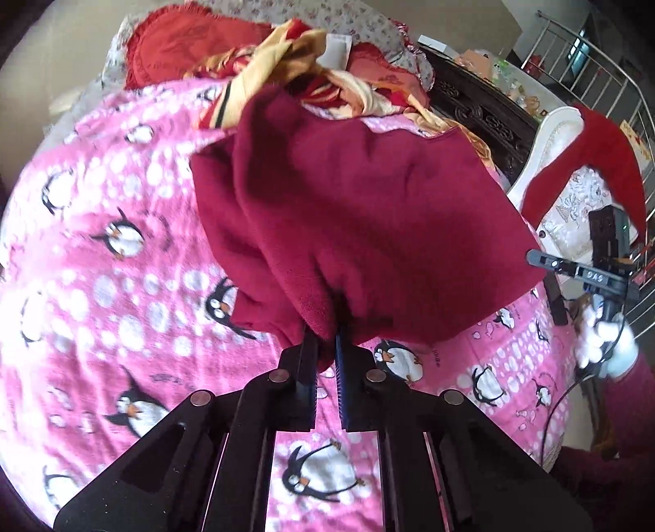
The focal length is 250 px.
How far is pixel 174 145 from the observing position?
195 mm

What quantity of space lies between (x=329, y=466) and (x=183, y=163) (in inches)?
10.90

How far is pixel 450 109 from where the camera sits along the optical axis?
1.034 meters

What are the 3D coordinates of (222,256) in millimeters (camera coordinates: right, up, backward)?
(-72, 8, -168)

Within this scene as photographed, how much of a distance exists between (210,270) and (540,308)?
1.677 feet

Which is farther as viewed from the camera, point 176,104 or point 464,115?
point 464,115

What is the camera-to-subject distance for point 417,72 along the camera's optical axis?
33.00 inches

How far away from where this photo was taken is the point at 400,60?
0.781 m

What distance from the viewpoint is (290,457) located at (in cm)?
12.9

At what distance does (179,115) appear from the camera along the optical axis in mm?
216

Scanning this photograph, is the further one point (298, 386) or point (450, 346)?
point (450, 346)

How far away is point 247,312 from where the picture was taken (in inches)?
6.61

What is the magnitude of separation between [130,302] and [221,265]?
7.4cm

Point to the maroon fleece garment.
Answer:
(360, 213)

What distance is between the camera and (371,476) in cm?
13.4

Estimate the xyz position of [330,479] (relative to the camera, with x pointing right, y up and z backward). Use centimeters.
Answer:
(0.5, -14.4, -12.7)

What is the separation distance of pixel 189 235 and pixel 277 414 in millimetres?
166

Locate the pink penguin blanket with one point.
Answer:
(102, 254)

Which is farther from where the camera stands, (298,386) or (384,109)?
(384,109)
